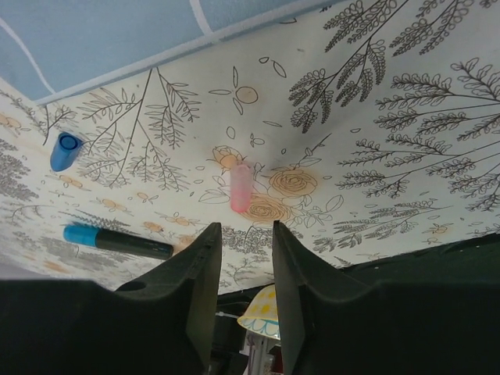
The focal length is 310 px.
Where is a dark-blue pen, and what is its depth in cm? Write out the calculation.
Pixel: (101, 238)
Edges: (64, 231), (171, 252)
Size in pixels = √((171 - 64)² + (252 - 231)²) = 109 px
True size ≈ 10.5 cm
Distance = focal length · true size / size in pixels = 310 · 10.5 / 109 = 29.9 cm
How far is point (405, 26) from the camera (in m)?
0.092
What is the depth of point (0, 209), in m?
0.316
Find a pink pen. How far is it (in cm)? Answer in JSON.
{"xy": [242, 177], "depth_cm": 17.2}
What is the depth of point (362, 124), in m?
0.128
